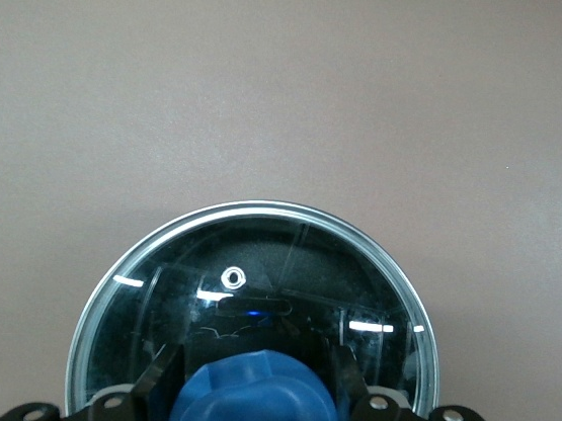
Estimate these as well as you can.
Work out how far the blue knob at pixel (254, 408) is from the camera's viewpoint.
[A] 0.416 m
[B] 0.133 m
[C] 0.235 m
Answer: [B]
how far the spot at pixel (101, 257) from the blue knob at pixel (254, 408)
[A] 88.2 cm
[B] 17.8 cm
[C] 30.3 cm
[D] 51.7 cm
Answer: [B]
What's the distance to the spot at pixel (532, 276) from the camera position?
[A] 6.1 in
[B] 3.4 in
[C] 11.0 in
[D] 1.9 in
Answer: [C]
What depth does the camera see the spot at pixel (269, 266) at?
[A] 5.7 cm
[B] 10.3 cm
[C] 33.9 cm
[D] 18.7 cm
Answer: [D]
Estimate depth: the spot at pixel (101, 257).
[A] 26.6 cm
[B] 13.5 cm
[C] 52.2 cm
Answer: [A]
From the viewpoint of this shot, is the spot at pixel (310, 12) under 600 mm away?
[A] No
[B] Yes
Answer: [B]
